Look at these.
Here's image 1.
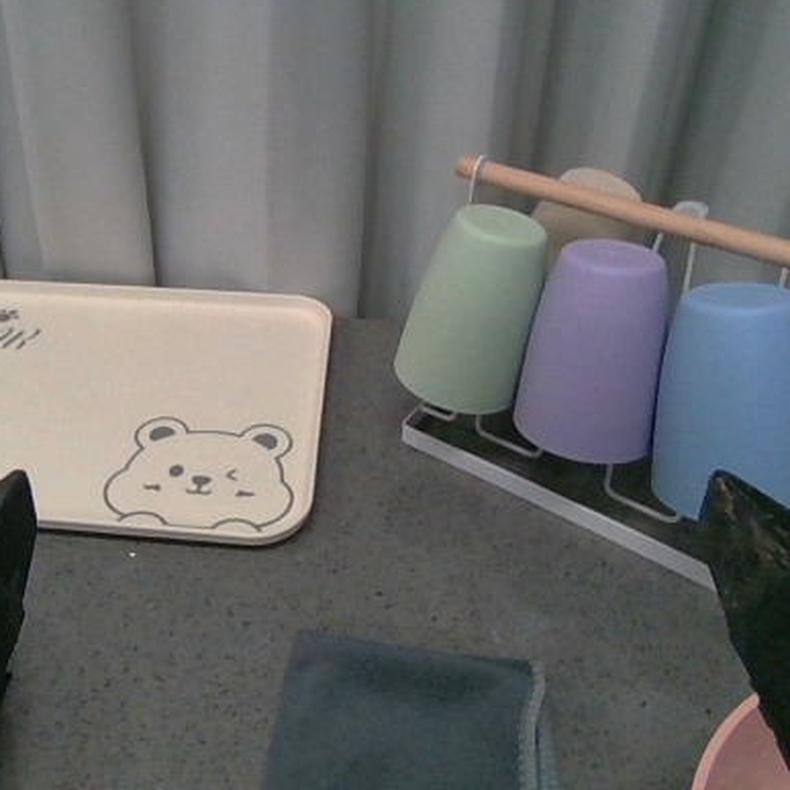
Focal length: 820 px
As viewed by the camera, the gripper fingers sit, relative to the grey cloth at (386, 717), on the left.
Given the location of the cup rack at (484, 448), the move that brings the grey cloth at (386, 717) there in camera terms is 8.4 cm right, 9.2 cm up and 16.7 cm forward.
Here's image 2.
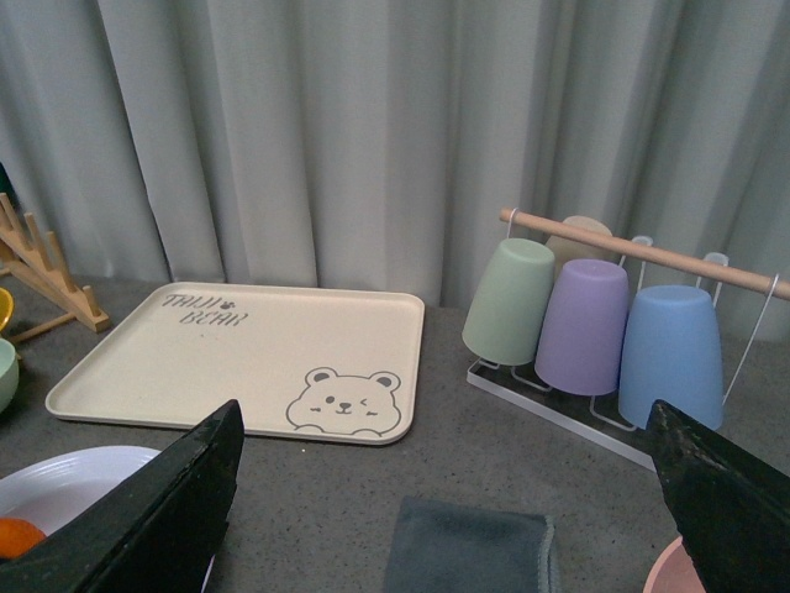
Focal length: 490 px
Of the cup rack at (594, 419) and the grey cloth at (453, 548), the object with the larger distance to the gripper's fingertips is the cup rack.
